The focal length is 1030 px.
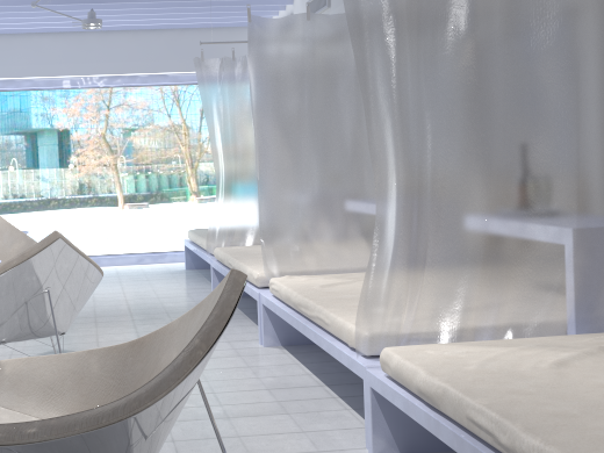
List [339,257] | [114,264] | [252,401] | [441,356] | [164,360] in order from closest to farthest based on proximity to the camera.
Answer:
[164,360]
[441,356]
[252,401]
[339,257]
[114,264]

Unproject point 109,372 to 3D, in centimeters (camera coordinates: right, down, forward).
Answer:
(-58, 44, 307)

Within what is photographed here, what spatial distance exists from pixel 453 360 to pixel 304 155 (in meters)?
2.76

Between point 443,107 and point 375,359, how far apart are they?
944 mm

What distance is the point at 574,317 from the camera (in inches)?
150

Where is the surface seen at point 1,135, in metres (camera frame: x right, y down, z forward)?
(-3.58, -1.09, 11.99)

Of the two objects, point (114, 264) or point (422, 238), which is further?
point (114, 264)

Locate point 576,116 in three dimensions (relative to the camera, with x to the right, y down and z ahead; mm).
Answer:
(960, -388, 3749)

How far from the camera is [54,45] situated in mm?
10353

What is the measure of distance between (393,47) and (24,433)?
1.95 m

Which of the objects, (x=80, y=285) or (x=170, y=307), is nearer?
(x=80, y=285)

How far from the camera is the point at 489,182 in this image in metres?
3.72

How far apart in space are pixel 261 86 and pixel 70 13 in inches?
166

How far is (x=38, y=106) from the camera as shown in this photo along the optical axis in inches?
475

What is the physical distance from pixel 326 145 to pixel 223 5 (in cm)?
383

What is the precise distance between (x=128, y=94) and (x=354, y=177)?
22.7ft

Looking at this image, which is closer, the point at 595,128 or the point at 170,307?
the point at 595,128

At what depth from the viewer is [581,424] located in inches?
97.9

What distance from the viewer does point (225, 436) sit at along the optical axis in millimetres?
3940

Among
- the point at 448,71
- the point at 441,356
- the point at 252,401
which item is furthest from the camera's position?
the point at 252,401

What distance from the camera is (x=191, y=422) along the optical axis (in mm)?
4159

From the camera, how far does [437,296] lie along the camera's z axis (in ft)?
12.3

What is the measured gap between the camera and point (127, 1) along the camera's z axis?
8.75 m
